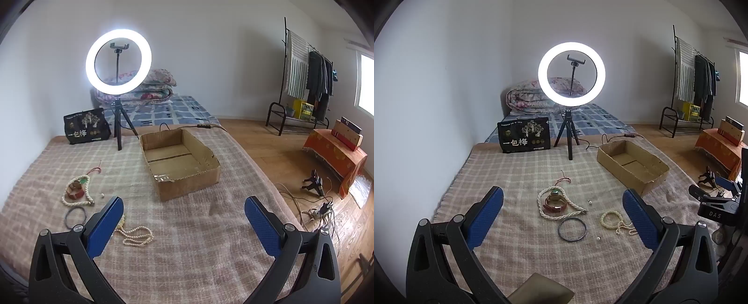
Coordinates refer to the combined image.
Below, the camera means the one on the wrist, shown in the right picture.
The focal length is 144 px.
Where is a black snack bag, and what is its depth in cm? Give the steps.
Position in the image: (525, 138)
Edges: (498, 137), (549, 132)
Apparent span = sqrt((549 - 498)^2 + (137 - 132)^2) = 51 px
Physical span: about 23.5 cm
Depth = focal length * physical span / apparent span = 144 * 23.5 / 51 = 66.4 cm
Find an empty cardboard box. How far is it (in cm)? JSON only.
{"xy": [631, 161], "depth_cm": 55.2}
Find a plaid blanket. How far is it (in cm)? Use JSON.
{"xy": [519, 168], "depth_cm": 53.4}
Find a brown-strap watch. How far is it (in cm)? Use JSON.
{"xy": [555, 203], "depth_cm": 38.9}
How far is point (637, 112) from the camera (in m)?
1.93
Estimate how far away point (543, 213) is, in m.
0.36
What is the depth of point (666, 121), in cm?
194.0
